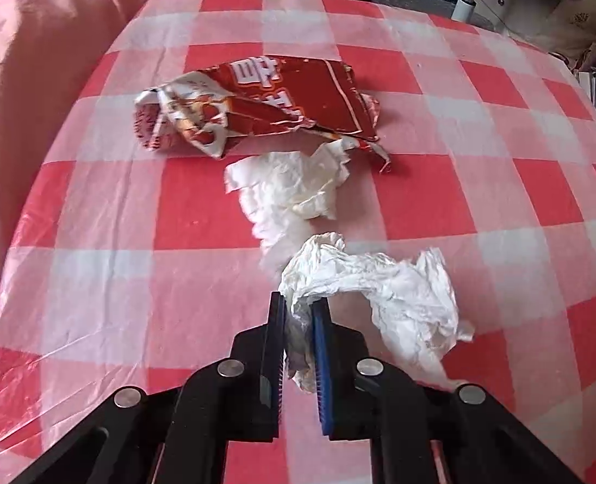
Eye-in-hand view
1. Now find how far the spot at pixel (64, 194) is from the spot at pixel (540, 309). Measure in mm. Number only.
273
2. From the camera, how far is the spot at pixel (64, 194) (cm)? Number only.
15.1
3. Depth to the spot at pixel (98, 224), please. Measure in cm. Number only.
14.8
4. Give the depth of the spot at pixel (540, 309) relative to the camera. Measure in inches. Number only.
5.9
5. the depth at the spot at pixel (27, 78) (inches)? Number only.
6.1
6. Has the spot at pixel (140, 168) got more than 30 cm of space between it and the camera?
no
